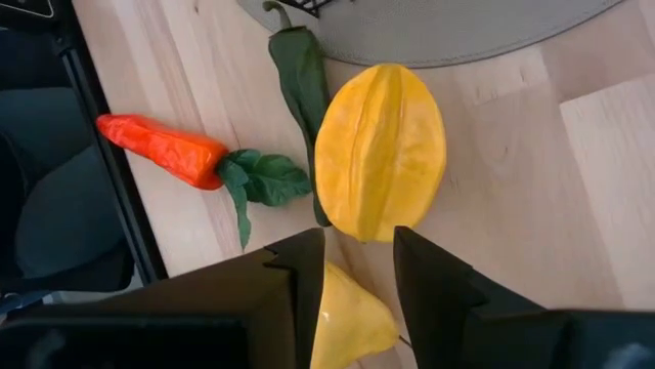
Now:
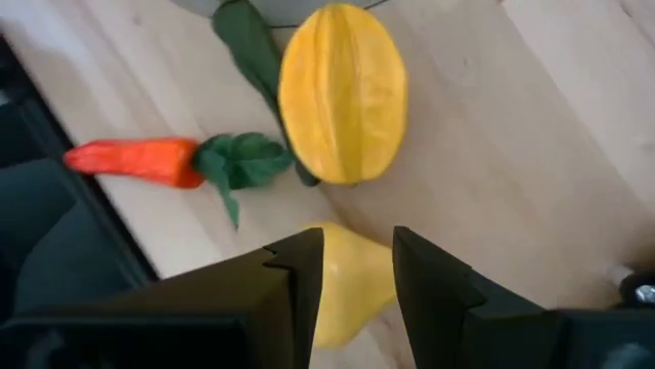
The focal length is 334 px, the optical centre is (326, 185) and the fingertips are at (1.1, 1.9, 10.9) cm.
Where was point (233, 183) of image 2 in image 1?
[250, 196]
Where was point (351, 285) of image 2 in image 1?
[340, 330]
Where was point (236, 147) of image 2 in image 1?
[262, 164]
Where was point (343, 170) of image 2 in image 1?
[359, 226]
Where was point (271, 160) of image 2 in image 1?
[292, 184]
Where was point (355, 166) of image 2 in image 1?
[372, 227]
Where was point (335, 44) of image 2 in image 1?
[384, 111]
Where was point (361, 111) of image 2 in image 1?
[393, 178]
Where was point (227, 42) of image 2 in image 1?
[278, 67]
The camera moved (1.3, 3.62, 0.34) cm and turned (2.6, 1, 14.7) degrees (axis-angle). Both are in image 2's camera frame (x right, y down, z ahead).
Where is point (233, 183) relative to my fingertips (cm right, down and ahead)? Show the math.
Same point in image 1: (250, 196)
Lens distortion: small
With the camera's turn undone = (250, 196) rotated by (-2.6, -1, -14.7) degrees = (251, 231)
Shift in y = 231 - 183 = 48 px
Pixels from centre = 231 - 185 = 46 px
Depth = (focal length × move down - pixels from centre × move ahead) / shift = (334 × 3.62 - 46 × 0.34) / 48 = (1209.08 - 15.64) / 48 = 1193.44 / 48 = 24.9 cm
Right of the camera = (x - centre x) × depth / focal length = (233 - 326) × 24.9 / 334 = -6.9 cm
Down from the camera = (y - centre y) × depth / focal length = (183 - 185) × 24.9 / 334 = -0.1 cm
From the fingertips = (right, down, depth) - fingertips = (-6.9, -0.1, 24.9) - (1.1, 1.9, 10.9) = (-8.0, -2.0, 14.0) cm
Would the fingertips close on that exact spot? no
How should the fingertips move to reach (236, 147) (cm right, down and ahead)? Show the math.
Same point in image 1: (262, 164)
Lens distortion: small
With the camera's turn undone = (262, 164) rotated by (-2.6, -1, -14.7) degrees = (255, 197)
Shift in y = 197 - 147 = 50 px
Pixels from centre = 197 - 185 = 12 px
Depth = (focal length × move down - pixels from centre × move ahead) / shift = (334 × 3.62 - 12 × 0.34) / 50 = (1209.08 - 4.08) / 50 = 1205 / 50 = 24.1 cm
Right of the camera = (x - centre x) × depth / focal length = (236 - 326) × 24.1 / 334 = -6.5 cm
Down from the camera = (y - centre y) × depth / focal length = (147 - 185) × 24.1 / 334 = -2.7 cm
From the fingertips = (right, down, depth) - fingertips = (-6.5, -2.7, 24.1) - (1.1, 1.9, 10.9) = (-7.6, -4.6, 13.2) cm
Would the fingertips close on that exact spot? no
